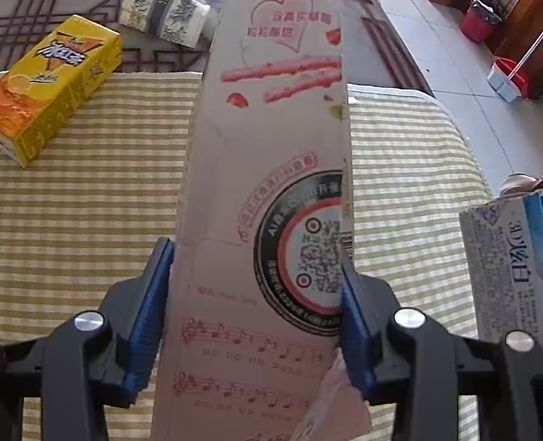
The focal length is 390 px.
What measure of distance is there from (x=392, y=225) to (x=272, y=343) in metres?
0.234

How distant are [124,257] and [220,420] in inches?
6.65

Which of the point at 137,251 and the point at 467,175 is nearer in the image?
the point at 137,251

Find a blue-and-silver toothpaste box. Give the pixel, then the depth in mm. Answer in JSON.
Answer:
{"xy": [526, 264], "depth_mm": 137}

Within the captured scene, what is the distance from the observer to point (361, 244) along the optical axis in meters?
0.298

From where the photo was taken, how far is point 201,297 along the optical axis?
0.102 meters

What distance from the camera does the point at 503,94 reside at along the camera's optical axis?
1812 mm

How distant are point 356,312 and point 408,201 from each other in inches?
10.20

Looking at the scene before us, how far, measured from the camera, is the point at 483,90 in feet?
5.891

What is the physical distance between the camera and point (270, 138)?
0.106 metres

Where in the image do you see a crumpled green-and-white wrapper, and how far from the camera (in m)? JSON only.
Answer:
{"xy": [163, 10], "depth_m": 0.304}

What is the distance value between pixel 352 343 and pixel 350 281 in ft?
0.058

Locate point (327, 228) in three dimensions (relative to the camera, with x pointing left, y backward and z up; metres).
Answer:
(-0.015, -0.105, -0.002)

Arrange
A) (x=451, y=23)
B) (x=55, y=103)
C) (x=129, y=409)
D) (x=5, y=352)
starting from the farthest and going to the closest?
(x=451, y=23)
(x=55, y=103)
(x=129, y=409)
(x=5, y=352)

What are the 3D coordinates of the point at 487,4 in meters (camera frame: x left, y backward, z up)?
(-1.420, -1.895, 1.293)

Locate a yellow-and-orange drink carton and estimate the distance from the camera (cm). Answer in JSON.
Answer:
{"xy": [47, 89], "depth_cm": 23.7}

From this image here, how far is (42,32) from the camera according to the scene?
30.2 cm

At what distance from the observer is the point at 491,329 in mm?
155

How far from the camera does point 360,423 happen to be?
12.5 cm

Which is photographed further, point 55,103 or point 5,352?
point 55,103
